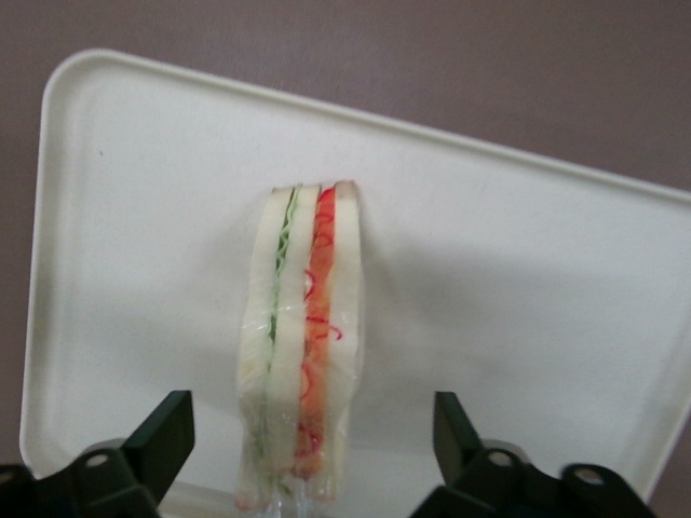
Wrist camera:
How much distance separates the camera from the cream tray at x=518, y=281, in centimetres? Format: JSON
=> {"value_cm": 23.3}
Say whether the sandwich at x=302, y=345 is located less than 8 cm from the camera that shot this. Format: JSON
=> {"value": false}
